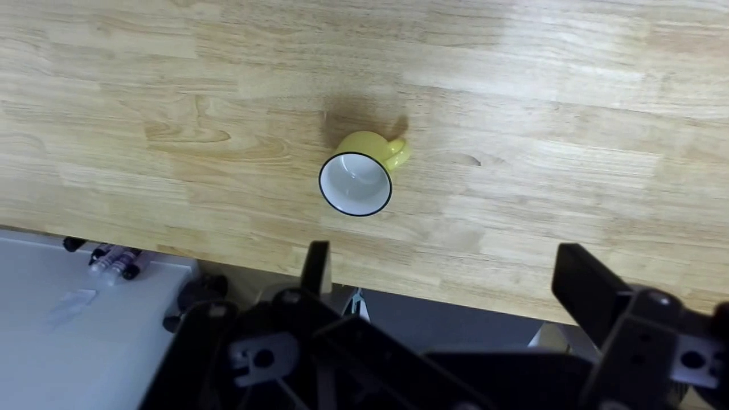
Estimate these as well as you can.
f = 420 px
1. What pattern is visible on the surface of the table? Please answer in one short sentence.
The table has a wood-grain pattern made up of joined strips.
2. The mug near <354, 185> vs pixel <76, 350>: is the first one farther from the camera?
no
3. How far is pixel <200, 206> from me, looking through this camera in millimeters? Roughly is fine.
723 millimetres
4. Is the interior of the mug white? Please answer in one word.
Yes
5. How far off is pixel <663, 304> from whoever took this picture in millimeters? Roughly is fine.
112 millimetres
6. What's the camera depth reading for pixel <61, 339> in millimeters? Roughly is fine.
1467 millimetres
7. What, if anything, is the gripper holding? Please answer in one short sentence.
The gripper is not holding anything.
